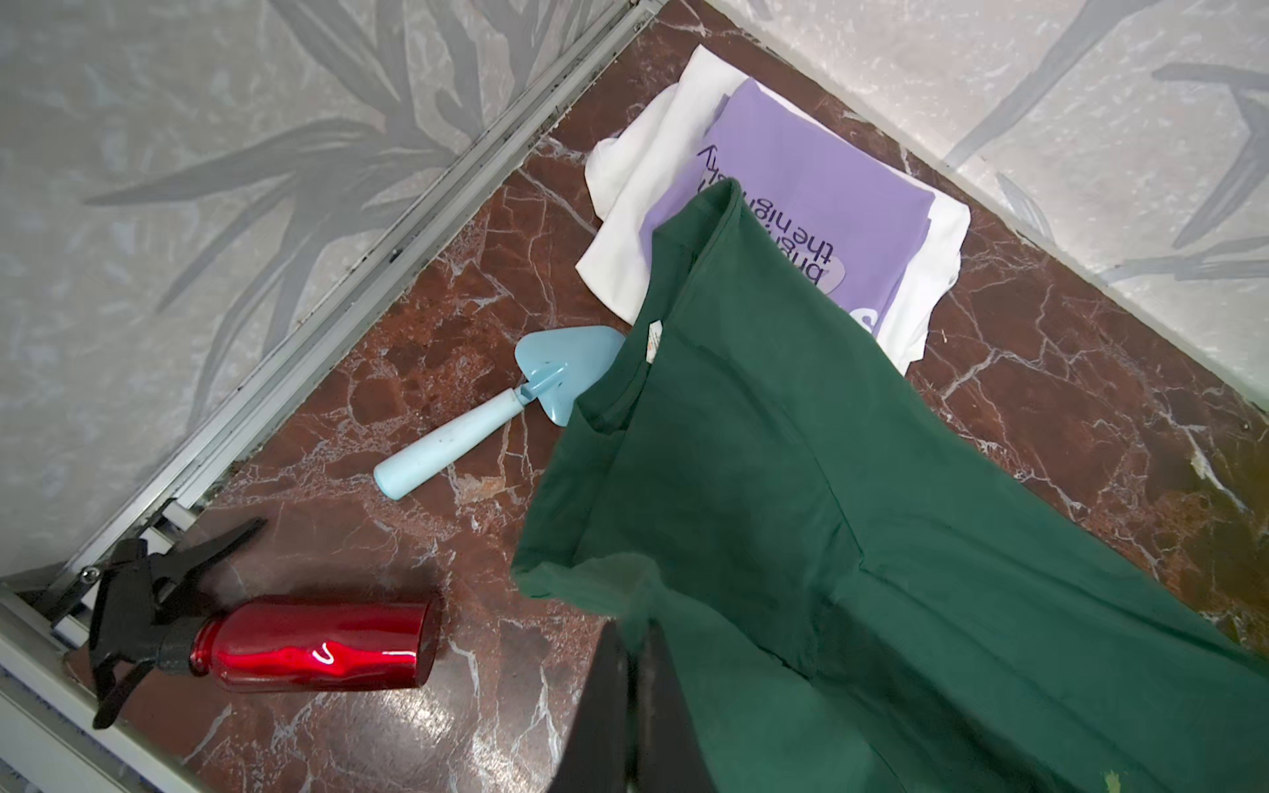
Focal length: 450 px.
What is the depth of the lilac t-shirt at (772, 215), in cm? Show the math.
Physical span: about 18.7 cm
Edge pixels: (688, 162), (895, 292)
Span in the image = sqrt((895 - 688)^2 + (292 - 162)^2) = 244 px
Distance = focal length * physical span / span in the image = 450 * 18.7 / 244 = 34.5 cm
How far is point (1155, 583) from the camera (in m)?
0.360
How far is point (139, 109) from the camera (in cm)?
21.4
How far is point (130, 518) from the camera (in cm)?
30.1
